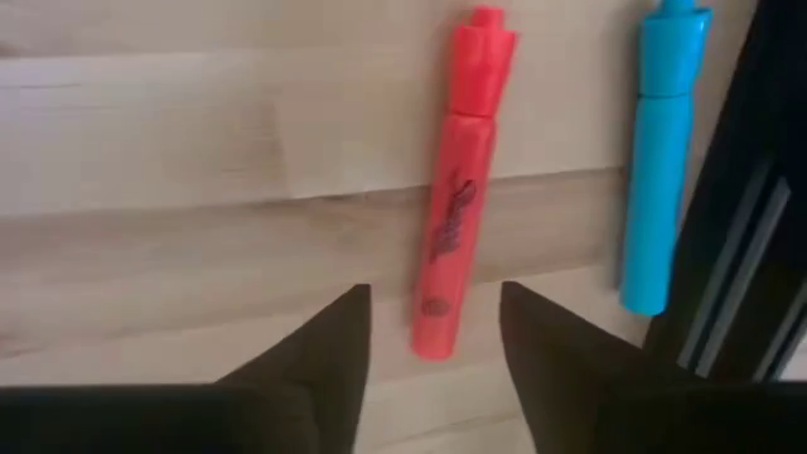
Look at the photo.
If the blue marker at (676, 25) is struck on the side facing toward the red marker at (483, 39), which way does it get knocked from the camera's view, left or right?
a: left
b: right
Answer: b
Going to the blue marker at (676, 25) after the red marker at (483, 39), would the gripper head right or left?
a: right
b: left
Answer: a
